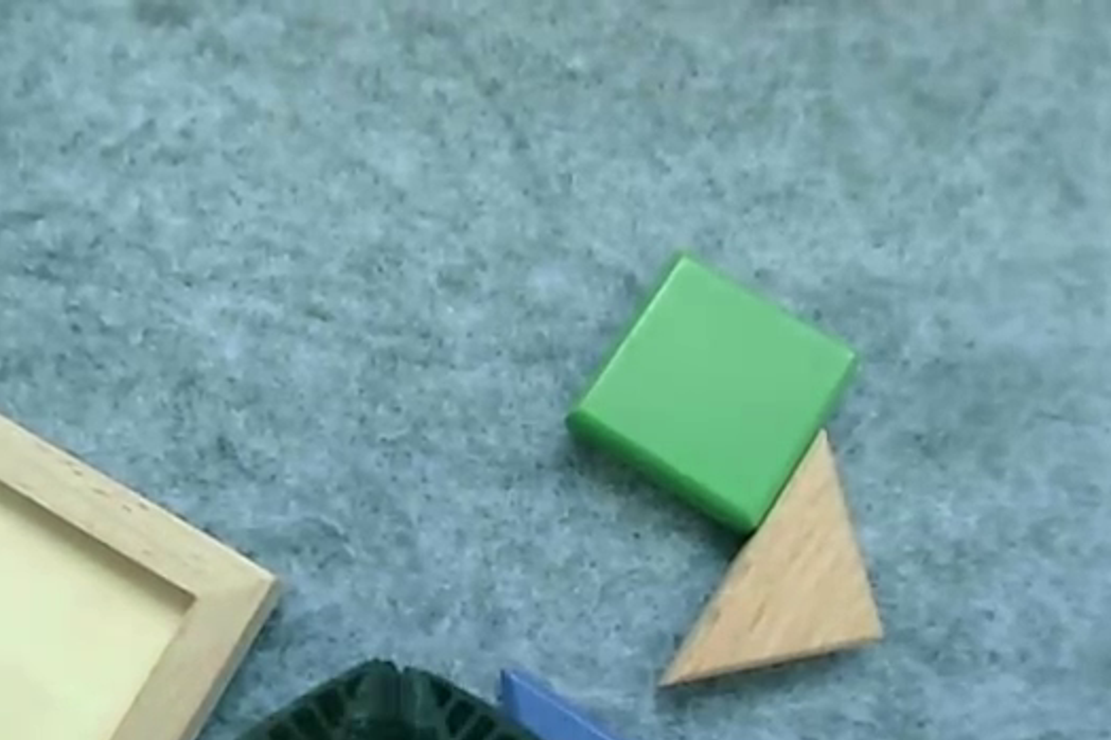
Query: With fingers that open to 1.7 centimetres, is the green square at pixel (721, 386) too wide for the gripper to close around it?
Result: yes
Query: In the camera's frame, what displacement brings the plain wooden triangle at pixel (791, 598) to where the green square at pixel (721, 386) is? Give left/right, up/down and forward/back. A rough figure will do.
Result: left by 1 centimetre, up by 3 centimetres, forward by 1 centimetre
